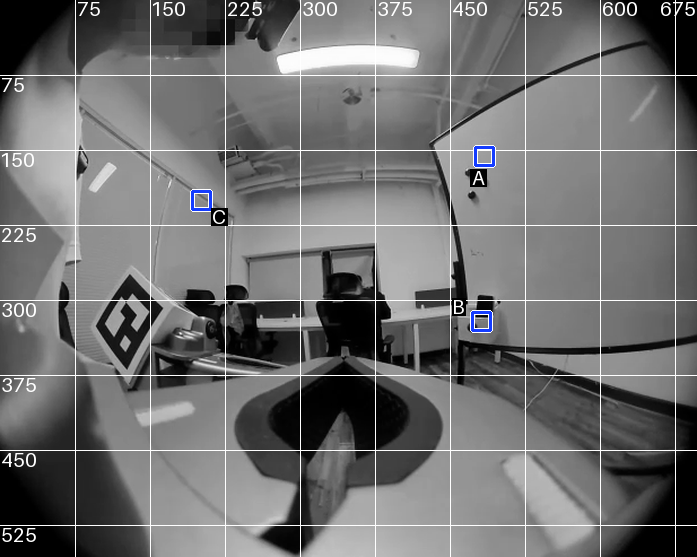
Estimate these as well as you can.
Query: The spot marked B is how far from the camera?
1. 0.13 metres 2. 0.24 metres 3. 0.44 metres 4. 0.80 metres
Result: 3.
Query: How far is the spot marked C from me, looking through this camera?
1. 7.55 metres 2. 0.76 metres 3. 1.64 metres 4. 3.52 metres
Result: 3.
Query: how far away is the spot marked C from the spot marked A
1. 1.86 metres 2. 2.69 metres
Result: 2.
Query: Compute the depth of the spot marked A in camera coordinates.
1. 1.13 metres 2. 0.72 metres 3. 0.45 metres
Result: 3.
